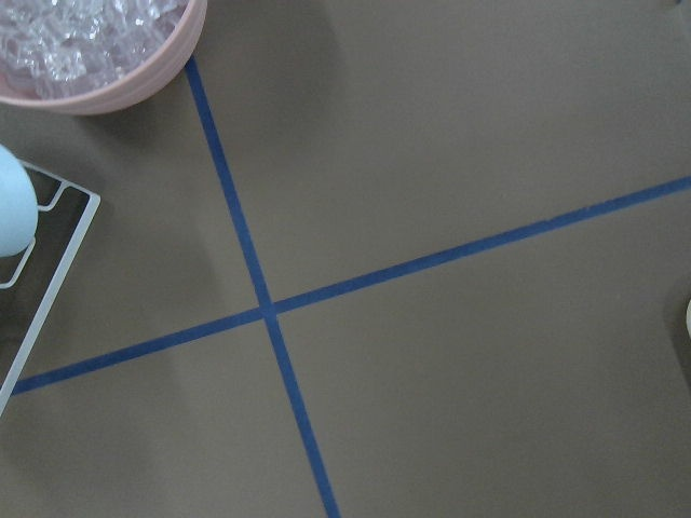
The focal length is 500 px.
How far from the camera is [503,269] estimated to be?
1.309ft

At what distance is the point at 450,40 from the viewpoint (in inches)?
16.06

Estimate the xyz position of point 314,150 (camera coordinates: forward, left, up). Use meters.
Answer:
(0.402, 0.025, 0.089)

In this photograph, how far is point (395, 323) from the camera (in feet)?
1.297

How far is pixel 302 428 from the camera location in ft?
1.281

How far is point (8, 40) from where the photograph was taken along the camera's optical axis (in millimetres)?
345

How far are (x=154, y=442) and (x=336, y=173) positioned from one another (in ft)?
0.832

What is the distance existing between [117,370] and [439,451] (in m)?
0.259

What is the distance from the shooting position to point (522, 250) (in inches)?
15.74

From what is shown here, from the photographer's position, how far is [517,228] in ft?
1.315

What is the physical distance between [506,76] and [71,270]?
1.247 ft

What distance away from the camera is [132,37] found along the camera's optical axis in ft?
1.159

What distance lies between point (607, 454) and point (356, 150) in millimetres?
311

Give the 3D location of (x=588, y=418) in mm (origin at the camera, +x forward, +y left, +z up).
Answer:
(394, -191, -123)

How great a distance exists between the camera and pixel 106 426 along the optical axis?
388 mm

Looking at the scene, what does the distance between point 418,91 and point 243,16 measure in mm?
154

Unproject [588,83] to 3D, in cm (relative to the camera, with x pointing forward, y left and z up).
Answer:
(40.8, -19.8, 14.5)

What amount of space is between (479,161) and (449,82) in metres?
0.069
